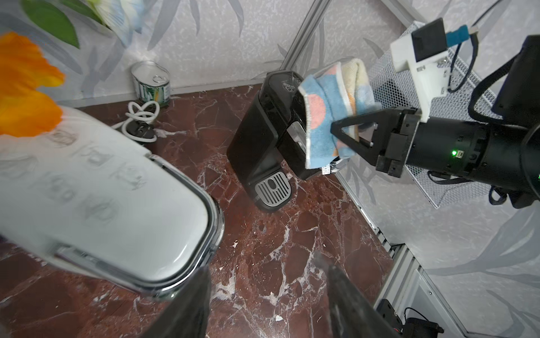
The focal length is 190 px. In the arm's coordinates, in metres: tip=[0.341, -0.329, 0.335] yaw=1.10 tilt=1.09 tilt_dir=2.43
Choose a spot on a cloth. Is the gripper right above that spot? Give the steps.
Cloth: pixel (327, 99)
Where the gripper would land: (192, 291)
Offset right in the image ≈ 0.104 m
Offset up in the image ≈ 0.210 m
Image right, in the arm's axes = (cos(yaw), sin(yaw)) = (cos(1.10), sin(1.10)) = (0.454, 0.891)
Image up, in the arm's axes = (-sin(yaw), cos(yaw)) = (-0.891, 0.454)
Move = offset right · image right + offset up · image up = 0.104 · (0.454, 0.891) + 0.210 · (-0.891, 0.454) = (-0.140, 0.188) m
New position = tip + move = (0.341, -0.329) + (-0.140, 0.188) = (0.201, -0.141) m
Distance to move = √((-0.140)² + 0.188²) = 0.234 m
Lined up (within 0.02 m)? 0.234 ≥ 0.02, so no
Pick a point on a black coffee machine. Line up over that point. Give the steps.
Black coffee machine: pixel (257, 132)
Where the gripper would land: (192, 291)
Offset right in the image ≈ 0.052 m
Offset up in the image ≈ 0.248 m
Image right, in the arm's axes = (cos(yaw), sin(yaw)) = (cos(1.10), sin(1.10)) = (0.454, 0.891)
Image up, in the arm's axes = (-sin(yaw), cos(yaw)) = (-0.891, 0.454)
Move = offset right · image right + offset up · image up = 0.052 · (0.454, 0.891) + 0.248 · (-0.891, 0.454) = (-0.197, 0.159) m
New position = tip + move = (0.341, -0.329) + (-0.197, 0.159) = (0.144, -0.170) m
Distance to move = √((-0.197)² + 0.159²) = 0.253 m
Lined up already (within 0.02 m)? 0.253 ≥ 0.02, so no
